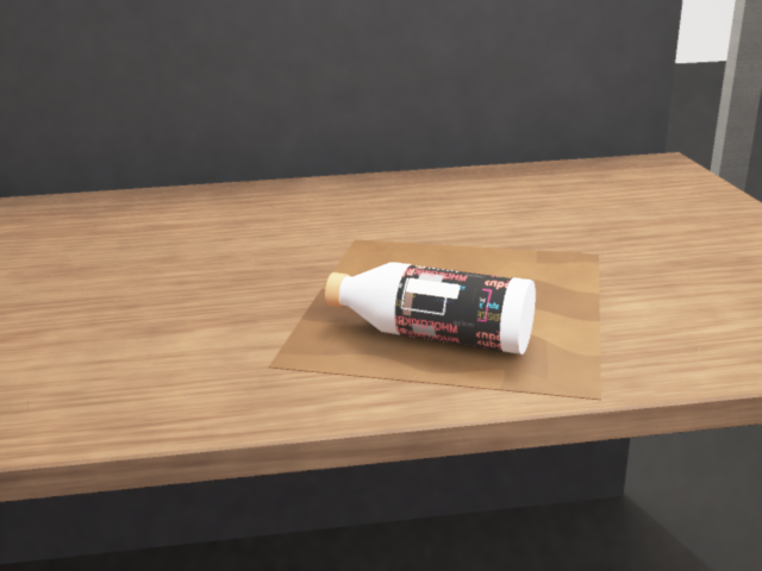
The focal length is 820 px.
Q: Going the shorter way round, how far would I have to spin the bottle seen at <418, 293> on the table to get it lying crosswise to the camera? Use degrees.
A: 21
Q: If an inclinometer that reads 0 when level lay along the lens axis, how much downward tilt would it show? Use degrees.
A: 25
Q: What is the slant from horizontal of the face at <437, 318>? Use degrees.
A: 84
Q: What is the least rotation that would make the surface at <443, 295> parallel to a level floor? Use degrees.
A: 47
